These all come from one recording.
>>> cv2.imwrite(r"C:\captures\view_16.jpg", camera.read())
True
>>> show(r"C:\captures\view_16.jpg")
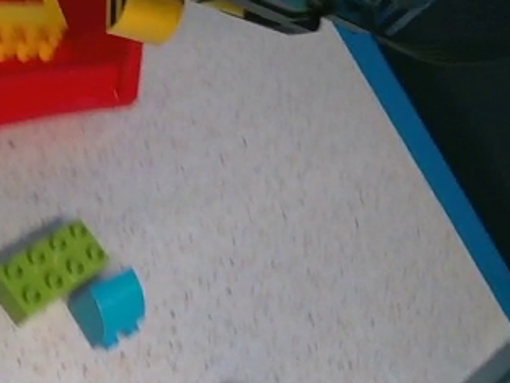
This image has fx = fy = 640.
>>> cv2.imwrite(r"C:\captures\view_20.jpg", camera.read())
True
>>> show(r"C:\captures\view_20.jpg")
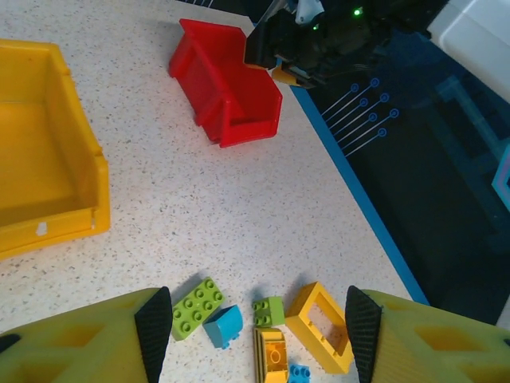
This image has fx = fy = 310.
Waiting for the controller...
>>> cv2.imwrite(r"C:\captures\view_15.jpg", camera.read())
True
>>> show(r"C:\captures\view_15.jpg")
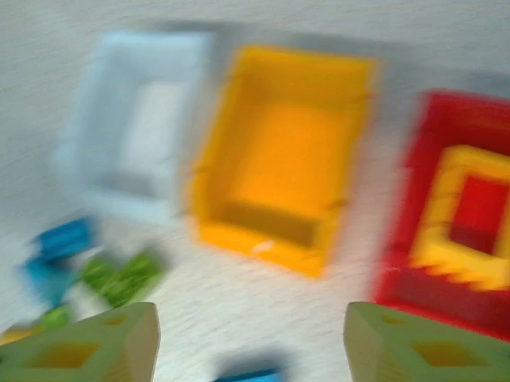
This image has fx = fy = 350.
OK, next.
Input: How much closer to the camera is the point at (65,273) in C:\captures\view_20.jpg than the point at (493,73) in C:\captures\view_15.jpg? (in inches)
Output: 2.0 inches
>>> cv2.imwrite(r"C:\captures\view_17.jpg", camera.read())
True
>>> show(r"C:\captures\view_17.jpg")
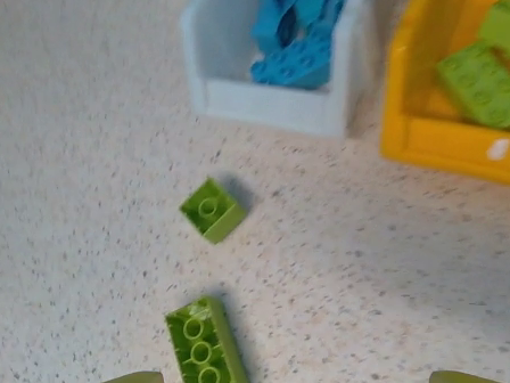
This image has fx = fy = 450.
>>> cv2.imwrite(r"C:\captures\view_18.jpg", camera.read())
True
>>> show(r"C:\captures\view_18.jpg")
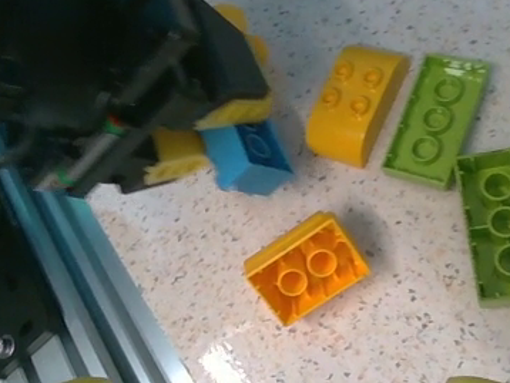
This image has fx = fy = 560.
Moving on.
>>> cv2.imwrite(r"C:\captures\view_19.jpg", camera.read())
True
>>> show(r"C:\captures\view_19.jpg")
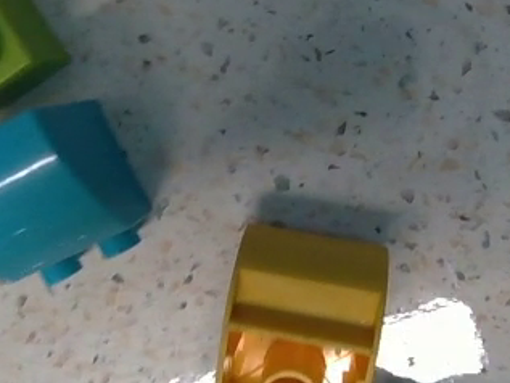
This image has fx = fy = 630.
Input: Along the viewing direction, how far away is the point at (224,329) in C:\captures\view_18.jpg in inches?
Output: 11.1 inches
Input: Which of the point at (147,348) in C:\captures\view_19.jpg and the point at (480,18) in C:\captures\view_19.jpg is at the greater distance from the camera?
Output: The point at (147,348) in C:\captures\view_19.jpg
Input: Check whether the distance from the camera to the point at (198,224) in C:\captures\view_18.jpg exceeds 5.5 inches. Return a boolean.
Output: True
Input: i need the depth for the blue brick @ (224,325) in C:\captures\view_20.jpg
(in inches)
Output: 12.6 inches
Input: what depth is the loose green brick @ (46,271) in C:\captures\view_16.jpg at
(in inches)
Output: 12.9 inches
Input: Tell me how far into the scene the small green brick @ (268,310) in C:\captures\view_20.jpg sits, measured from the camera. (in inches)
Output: 14.1 inches
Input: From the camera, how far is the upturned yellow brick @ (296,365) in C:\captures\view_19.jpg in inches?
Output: 5.1 inches
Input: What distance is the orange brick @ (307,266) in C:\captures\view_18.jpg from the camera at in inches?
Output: 9.8 inches
